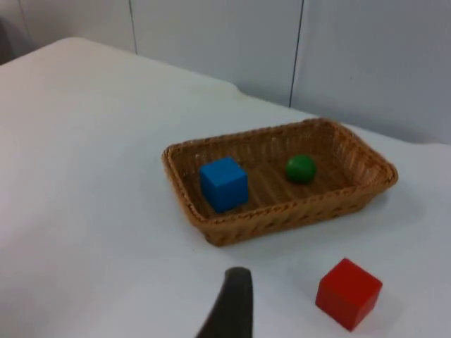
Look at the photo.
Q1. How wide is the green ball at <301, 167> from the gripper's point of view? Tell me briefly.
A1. My estimate is 4.4 cm.

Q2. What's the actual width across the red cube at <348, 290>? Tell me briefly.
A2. Around 6.4 cm, I'd say.

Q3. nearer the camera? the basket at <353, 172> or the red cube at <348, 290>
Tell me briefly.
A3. The red cube sits closer.

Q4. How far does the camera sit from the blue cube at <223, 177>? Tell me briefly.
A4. Maybe 57.4 cm.

